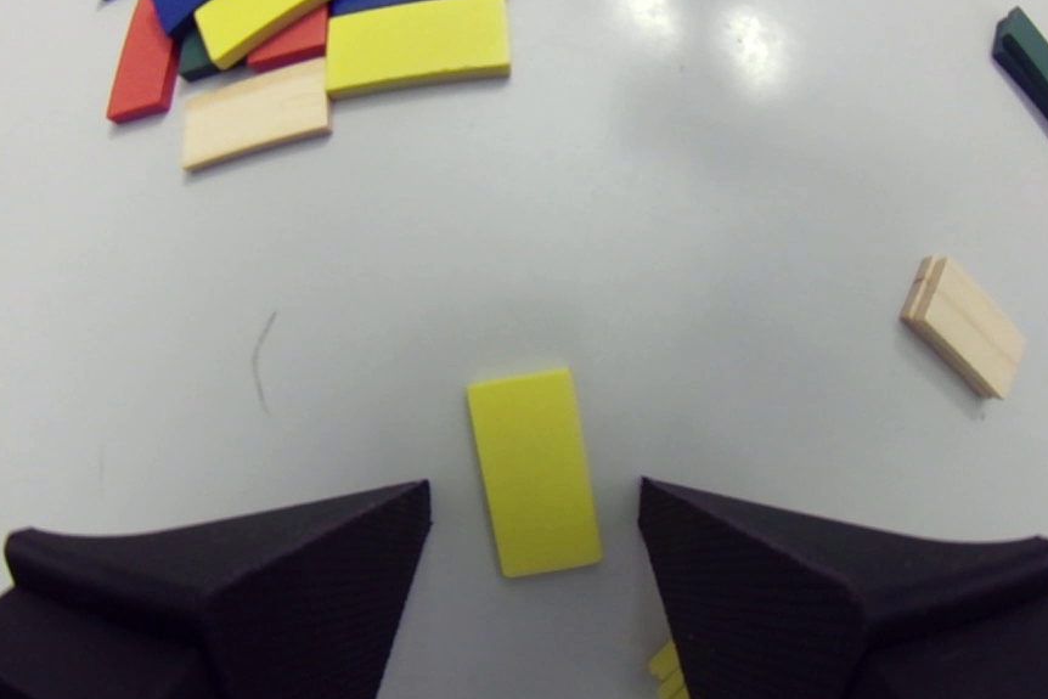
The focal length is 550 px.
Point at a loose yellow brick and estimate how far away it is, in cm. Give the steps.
Position in the image: (531, 471)
Edges: (483, 482), (586, 464)
Apparent size = √((586 - 483)² + (482 - 464)²) = 105 px
Real size ≈ 2.1 cm
Distance from the camera = focal length × real size / apparent size = 550 × 2.1 / 105 = 11.0 cm
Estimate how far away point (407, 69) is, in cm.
10.8
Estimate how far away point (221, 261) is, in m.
0.114
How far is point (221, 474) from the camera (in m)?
0.114
